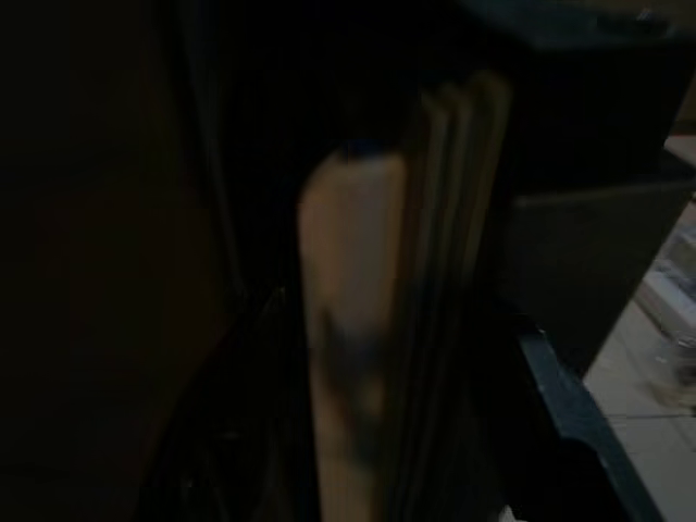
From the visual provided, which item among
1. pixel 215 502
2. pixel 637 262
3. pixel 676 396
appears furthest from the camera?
pixel 676 396

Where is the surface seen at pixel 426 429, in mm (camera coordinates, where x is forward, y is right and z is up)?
(125, 21, -48)

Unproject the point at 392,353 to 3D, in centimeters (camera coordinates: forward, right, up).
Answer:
(11.1, 1.0, -2.4)

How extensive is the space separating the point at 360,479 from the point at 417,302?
84 mm

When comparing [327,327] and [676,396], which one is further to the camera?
[676,396]

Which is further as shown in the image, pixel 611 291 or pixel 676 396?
pixel 676 396

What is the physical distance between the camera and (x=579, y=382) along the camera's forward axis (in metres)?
0.071

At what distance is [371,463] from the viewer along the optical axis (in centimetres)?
14.9

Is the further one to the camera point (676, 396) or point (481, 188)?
point (676, 396)

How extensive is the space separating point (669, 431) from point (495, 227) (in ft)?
3.638

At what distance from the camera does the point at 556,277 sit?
0.094m

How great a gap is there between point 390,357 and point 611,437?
0.185ft

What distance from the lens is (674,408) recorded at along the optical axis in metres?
0.947

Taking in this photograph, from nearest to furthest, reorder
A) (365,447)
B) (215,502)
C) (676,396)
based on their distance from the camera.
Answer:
(215,502)
(365,447)
(676,396)

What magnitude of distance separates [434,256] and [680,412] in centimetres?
114.0

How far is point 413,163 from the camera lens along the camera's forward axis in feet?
0.270

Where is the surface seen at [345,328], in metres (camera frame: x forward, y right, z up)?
(0.107, -0.002, -0.017)

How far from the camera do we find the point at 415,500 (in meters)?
0.143

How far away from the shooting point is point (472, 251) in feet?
0.304

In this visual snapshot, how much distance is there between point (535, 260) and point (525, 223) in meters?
0.011

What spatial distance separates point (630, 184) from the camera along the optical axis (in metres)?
0.081

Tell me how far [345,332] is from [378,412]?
0.032m

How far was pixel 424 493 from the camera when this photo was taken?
0.141 meters
